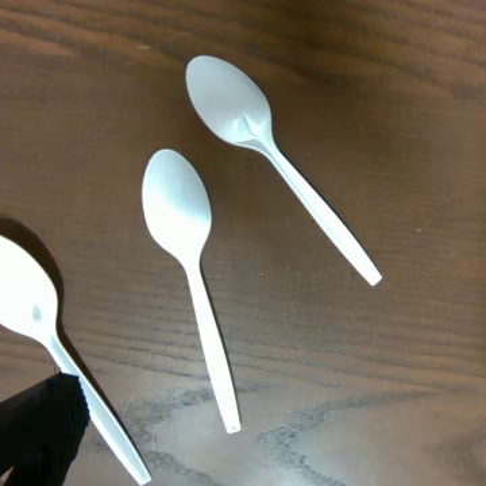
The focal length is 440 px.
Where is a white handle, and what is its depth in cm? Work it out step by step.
Location: (209, 335)
Endpoints: (192, 265), (234, 432)
Apparent size = sqrt((234 - 192)^2 + (432 - 265)^2) = 172 px
Real size ≈ 10.2 cm
Depth = focal length * real size / apparent size = 440 * 10.2 / 172 = 26.1 cm
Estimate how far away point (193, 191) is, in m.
0.25
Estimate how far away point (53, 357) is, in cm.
24.7
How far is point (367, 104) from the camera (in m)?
0.26
